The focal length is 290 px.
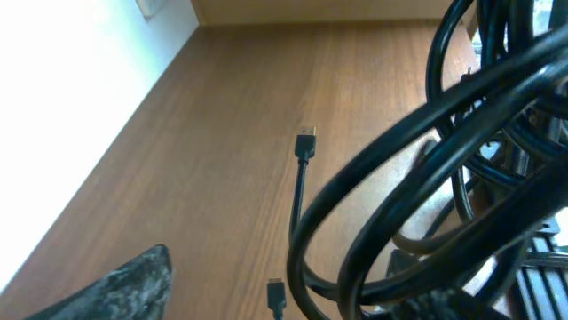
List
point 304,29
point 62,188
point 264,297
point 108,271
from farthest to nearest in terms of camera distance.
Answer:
point 304,29, point 62,188, point 108,271, point 264,297

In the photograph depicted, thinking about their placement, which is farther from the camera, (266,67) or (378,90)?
(266,67)

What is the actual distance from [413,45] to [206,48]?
582 mm

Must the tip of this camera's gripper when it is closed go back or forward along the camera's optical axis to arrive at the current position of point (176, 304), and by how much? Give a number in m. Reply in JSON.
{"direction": "forward", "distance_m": 0.319}

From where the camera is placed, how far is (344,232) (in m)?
0.450

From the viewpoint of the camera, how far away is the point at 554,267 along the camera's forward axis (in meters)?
0.368

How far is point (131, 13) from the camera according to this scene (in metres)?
0.681

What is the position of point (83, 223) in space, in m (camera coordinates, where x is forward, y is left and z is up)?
(0.522, 0.367, -0.115)

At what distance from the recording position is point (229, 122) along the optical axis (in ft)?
2.111

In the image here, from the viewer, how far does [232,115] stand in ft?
2.157

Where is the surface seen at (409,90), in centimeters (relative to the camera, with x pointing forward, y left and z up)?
(63.5, -27.6, 15.6)

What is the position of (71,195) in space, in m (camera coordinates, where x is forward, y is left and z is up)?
(0.563, 0.420, -0.068)

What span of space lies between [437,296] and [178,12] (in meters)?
0.982

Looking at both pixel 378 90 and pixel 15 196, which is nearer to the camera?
pixel 15 196

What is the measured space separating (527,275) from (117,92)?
2.664ft

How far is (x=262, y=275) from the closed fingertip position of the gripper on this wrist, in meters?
0.357

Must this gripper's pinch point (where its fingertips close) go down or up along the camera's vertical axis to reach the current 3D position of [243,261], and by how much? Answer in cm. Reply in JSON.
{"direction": "down", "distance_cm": 12.1}

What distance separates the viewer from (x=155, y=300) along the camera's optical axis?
0.083 m

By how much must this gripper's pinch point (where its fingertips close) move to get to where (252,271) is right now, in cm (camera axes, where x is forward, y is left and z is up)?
(33.5, 4.7, -13.2)

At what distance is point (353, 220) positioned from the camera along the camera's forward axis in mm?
460

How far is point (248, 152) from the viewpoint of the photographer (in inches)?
22.77

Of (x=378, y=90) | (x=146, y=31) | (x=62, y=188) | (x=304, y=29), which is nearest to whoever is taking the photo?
(x=62, y=188)

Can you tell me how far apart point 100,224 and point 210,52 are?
0.556 m

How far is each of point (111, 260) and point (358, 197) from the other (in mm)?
422

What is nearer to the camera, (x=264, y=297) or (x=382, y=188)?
(x=264, y=297)

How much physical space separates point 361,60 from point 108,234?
66.9cm

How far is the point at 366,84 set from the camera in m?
0.664
